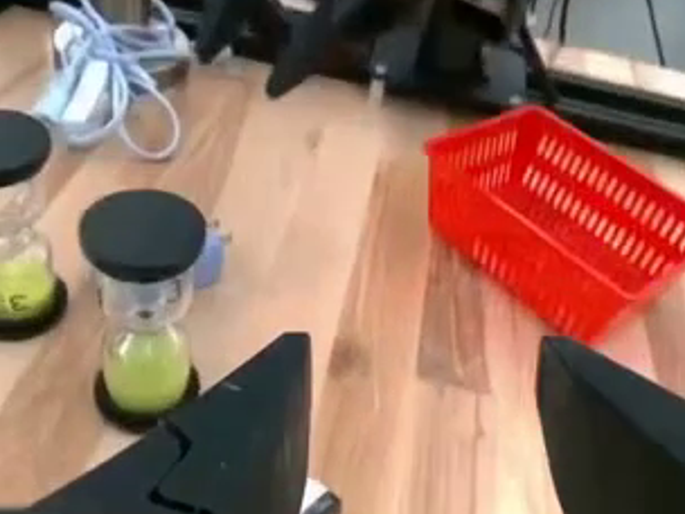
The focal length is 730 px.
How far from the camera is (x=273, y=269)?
41.3 cm

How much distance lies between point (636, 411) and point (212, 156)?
1.406 feet

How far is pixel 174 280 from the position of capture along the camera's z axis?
27.6cm

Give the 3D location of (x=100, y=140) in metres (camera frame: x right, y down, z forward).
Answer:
(-0.156, -0.075, 0.474)

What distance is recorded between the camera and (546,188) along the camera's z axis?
499mm

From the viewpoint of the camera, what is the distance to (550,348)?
0.333ft

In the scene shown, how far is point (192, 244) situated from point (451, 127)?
33.9 cm

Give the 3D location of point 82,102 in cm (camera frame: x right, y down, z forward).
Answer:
(-16.2, -9.6, 45.7)

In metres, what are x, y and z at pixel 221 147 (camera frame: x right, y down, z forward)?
(-0.081, -0.073, 0.494)

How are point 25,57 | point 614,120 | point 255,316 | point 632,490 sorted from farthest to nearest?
1. point 614,120
2. point 25,57
3. point 255,316
4. point 632,490

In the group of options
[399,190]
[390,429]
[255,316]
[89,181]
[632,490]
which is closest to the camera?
[632,490]

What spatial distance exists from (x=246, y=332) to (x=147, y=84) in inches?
8.15

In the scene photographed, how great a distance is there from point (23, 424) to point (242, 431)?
0.914 feet

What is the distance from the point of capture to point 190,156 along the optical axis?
0.479 meters

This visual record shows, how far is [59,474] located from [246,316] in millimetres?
119

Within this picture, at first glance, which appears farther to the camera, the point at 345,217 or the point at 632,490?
the point at 345,217

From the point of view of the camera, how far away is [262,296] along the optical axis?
1.300 ft

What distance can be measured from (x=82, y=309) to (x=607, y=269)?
12.13 inches

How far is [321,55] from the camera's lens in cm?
30.7

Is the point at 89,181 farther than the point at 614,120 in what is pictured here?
No

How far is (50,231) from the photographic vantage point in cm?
40.6

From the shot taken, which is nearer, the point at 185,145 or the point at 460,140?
the point at 460,140

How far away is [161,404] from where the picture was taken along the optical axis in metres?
0.320
